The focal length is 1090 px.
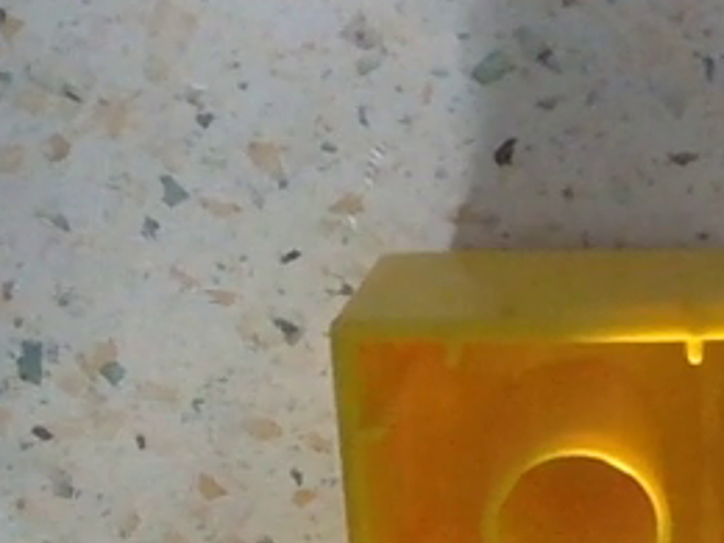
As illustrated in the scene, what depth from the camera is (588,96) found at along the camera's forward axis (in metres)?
0.087

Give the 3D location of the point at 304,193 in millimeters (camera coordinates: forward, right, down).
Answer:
(94, -4, -7)

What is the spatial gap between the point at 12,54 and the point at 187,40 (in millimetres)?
15

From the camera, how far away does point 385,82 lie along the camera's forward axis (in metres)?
0.090

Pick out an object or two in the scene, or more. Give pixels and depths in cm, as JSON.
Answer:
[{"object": "yellow lego", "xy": [572, 416], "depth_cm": 8.2}]

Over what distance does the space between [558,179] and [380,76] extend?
0.056 ft

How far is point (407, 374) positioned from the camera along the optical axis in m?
0.085

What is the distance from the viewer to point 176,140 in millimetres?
95

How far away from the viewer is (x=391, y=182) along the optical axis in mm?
92

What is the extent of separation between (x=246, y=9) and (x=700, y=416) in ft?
0.167

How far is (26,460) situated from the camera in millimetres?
106

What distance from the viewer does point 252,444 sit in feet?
0.332

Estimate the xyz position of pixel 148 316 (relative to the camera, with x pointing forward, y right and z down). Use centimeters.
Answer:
(10.0, -1.8, 0.4)

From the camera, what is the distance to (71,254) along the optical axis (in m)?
0.099

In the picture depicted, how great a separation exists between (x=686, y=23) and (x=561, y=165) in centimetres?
1.5
